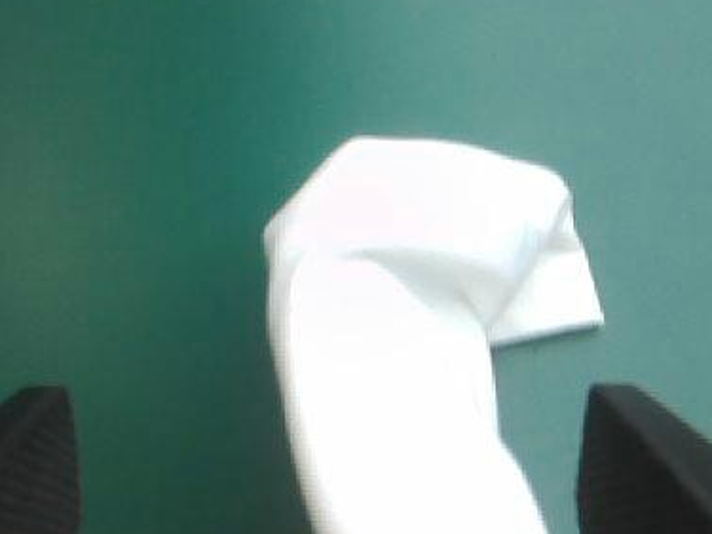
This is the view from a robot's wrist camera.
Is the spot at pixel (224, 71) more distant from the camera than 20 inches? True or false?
False.
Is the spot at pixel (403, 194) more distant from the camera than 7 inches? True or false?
True.
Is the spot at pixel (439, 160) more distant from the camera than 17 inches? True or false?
False.
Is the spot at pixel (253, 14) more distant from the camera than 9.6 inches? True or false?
True.
